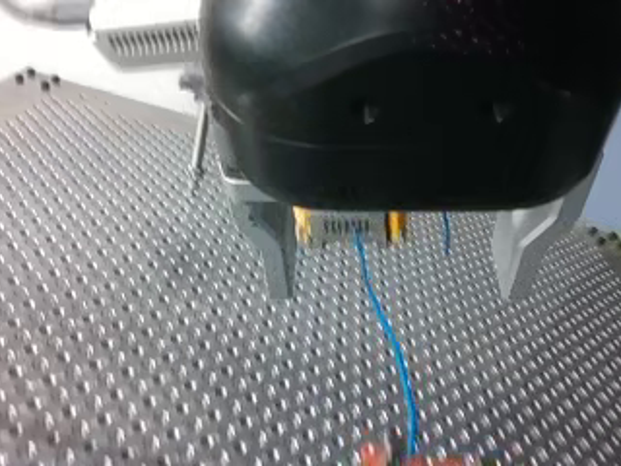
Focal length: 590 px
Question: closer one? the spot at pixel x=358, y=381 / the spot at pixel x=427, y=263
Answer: the spot at pixel x=358, y=381

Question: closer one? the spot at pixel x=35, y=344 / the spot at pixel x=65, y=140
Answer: the spot at pixel x=35, y=344

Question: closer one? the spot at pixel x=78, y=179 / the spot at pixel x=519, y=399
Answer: the spot at pixel x=519, y=399

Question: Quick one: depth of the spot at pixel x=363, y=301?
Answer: about 51.7cm

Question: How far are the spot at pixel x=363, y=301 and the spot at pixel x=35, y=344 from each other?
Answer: about 25.6cm

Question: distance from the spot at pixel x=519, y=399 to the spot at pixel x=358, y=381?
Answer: about 13.4cm

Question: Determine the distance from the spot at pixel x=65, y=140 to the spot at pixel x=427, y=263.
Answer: about 39.5cm

